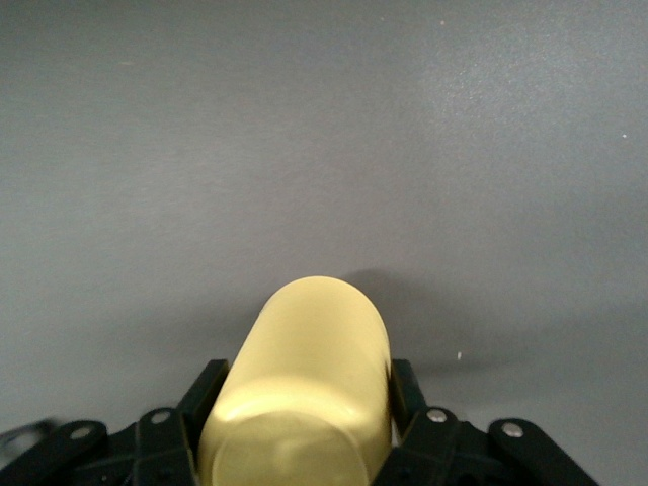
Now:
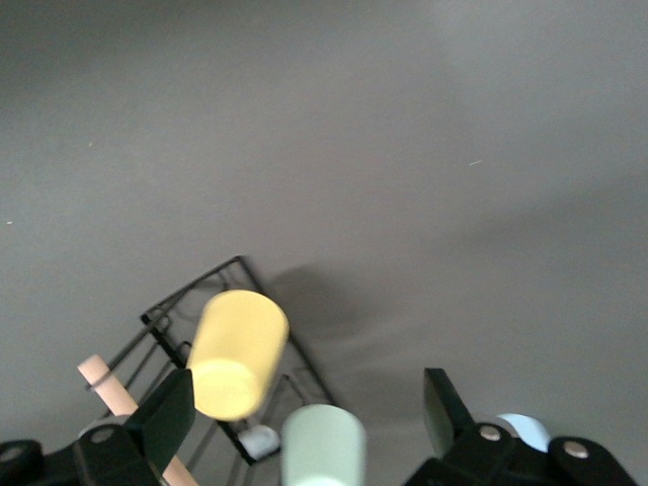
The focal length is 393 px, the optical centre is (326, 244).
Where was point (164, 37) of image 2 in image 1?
out of view
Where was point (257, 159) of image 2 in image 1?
[101, 276]
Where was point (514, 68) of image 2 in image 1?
[551, 208]
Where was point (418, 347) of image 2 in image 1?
out of view
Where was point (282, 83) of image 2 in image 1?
[155, 165]
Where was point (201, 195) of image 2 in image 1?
[9, 314]
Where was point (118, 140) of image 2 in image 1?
out of view
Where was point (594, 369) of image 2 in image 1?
out of view
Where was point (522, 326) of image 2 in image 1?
out of view
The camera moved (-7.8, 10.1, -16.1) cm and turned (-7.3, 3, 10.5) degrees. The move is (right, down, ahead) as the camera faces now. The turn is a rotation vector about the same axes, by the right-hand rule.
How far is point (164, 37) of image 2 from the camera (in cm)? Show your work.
Same point in image 1: out of view, so can't triangulate
Depth ≈ 36.7 cm
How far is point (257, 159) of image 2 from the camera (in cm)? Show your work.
Same point in image 1: (101, 276)
Lens distortion: small
Corrected for the turn = (101, 276) rotated by (7.3, -3, -10.5) degrees = (80, 270)
Disparity in x = 80 − 257 = -177 px
Pixels from centre = 80 − 326 = -246 px
Depth = (focal length × move right − pixels from centre × move ahead) / disparity = (393 × (-7.8) − (-246) × (-16.1)) / (-177) = (-3065.4 − 3960.6) / (-177) = -7026 / (-177) = 39.7 cm
